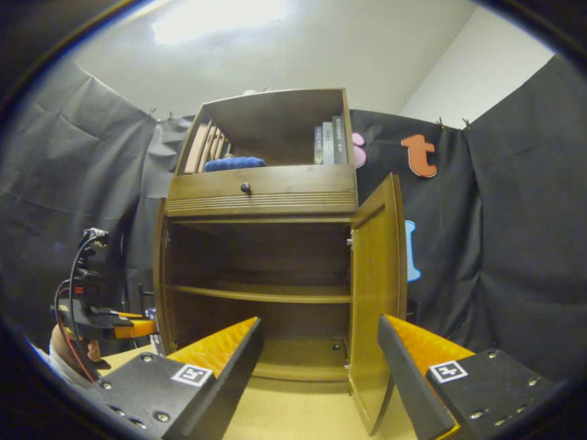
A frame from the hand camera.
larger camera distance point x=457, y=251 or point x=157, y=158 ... point x=157, y=158
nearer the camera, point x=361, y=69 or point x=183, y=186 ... point x=183, y=186
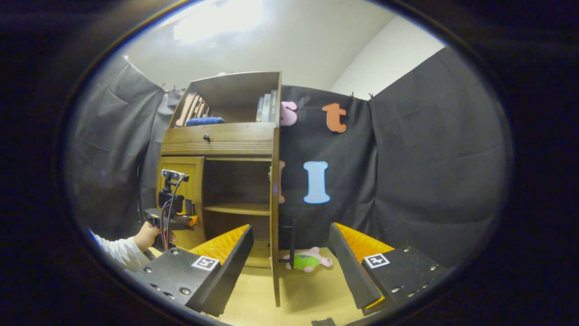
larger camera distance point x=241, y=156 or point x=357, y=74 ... point x=357, y=74
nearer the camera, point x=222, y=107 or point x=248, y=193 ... point x=248, y=193
